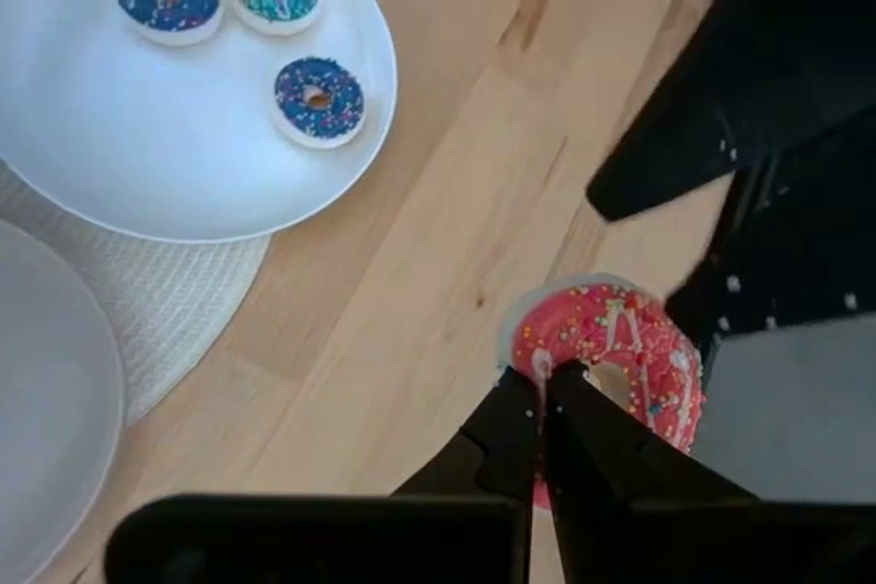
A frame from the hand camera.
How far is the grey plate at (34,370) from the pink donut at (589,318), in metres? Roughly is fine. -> Straight line: 0.26 m.
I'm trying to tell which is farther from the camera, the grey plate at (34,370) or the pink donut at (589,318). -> The grey plate is more distant.
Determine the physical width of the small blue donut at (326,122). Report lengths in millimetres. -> roughly 44 mm
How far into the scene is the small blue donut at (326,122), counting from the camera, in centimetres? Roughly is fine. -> 27 cm, roughly.
